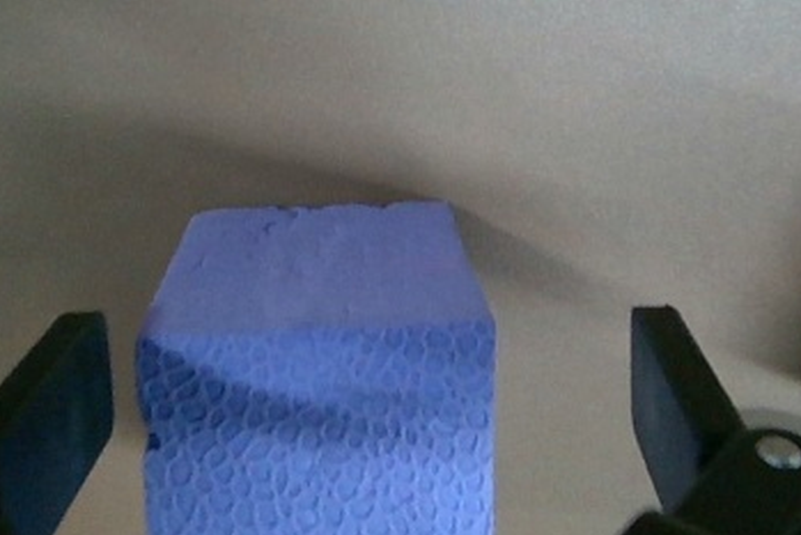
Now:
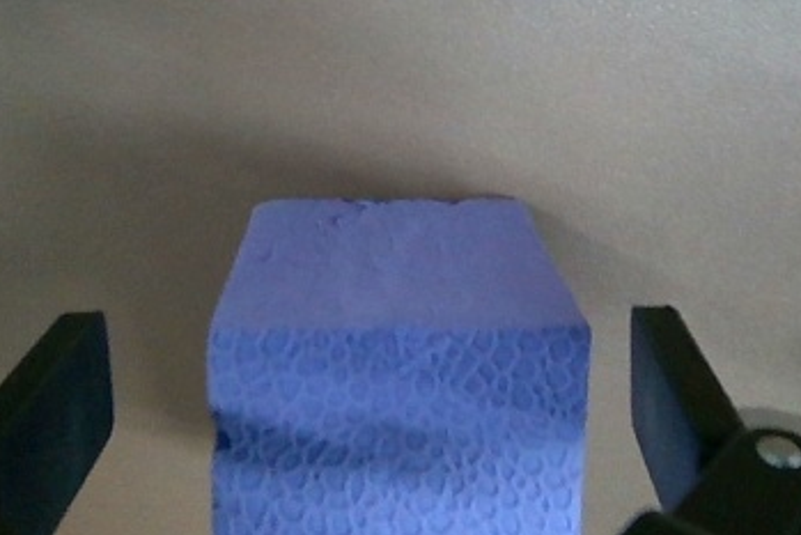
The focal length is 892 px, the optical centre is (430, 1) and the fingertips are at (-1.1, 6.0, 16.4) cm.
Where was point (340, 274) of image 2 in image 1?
[266, 279]
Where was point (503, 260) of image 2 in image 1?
[422, 260]
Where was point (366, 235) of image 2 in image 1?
[294, 240]
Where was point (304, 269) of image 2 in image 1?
[232, 276]
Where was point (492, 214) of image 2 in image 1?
[417, 216]
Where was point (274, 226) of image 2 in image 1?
[208, 235]
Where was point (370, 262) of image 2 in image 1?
[295, 267]
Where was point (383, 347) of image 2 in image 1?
[301, 347]
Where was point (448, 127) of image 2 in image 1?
[376, 134]
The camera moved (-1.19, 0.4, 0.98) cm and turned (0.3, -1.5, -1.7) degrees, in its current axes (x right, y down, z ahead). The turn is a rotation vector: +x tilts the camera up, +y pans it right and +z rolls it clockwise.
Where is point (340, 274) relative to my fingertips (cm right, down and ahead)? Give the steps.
Match in image 1: (266, 279)
Lens distortion: small
Without the rotation = (266, 279) rotated by (-0.3, 1.5, 1.7) degrees = (282, 278)
Disparity in x = 282 - 340 = -58 px
Pixels from centre = 282 - 430 = -148 px
Depth = (focal length × move right - pixels from centre × move ahead) / disparity = (892 × (-1.19) - (-148) × 0.98) / (-58) = (-1061.48 - (-145.04)) / (-58) = -916.44 / (-58) = 15.8 cm
Right of the camera = (x - centre x) × depth / focal length = (340 - 430) × 15.8 / 892 = -1.6 cm
Down from the camera = (y - centre y) × depth / focal length = (274 - 1) × 15.8 / 892 = 4.8 cm
Offset = (right, down, depth) - fingertips = (-1.6, 4.8, 15.8) - (-1.1, 6.0, 16.4) = (-0.5, -1.2, -0.6) cm
Is that point where the fingertips would close? maybe
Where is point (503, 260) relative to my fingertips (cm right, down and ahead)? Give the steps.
Match in image 1: (422, 260)
Lens distortion: small
Without the rotation = (422, 260) rotated by (-0.3, 1.5, 1.7) degrees = (438, 265)
Disparity in x = 438 - 503 = -65 px
Pixels from centre = 438 - 430 = 8 px
Depth = (focal length × move right - pixels from centre × move ahead) / disparity = (892 × (-1.19) - 8 × 0.98) / (-65) = (-1061.48 - 7.84) / (-65) = -1069.32 / (-65) = 16.5 cm
Right of the camera = (x - centre x) × depth / focal length = (503 - 430) × 16.5 / 892 = 1.4 cm
Down from the camera = (y - centre y) × depth / focal length = (260 - 1) × 16.5 / 892 = 4.8 cm
Offset = (right, down, depth) - fingertips = (1.4, 4.8, 16.5) - (-1.1, 6.0, 16.4) = (2.5, -1.2, 0.1) cm
Is that point where the fingertips would close? maybe
